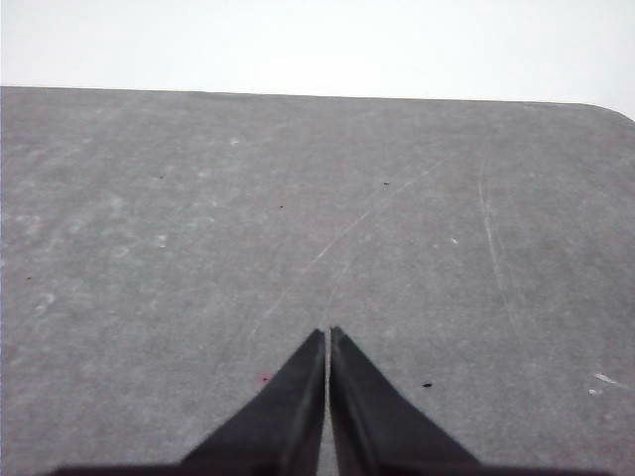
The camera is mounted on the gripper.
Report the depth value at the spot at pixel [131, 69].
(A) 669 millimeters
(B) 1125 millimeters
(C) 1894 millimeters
(A)
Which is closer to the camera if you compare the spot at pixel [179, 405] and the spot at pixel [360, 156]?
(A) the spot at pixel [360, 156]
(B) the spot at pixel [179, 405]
(B)
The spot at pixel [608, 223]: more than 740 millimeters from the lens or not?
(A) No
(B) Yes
(A)
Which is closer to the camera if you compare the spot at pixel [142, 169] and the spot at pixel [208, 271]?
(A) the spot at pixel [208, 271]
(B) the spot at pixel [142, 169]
(A)
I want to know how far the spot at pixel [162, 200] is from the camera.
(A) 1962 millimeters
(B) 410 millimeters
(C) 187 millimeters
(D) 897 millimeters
(B)
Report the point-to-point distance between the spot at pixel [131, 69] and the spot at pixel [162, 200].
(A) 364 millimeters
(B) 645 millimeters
(A)
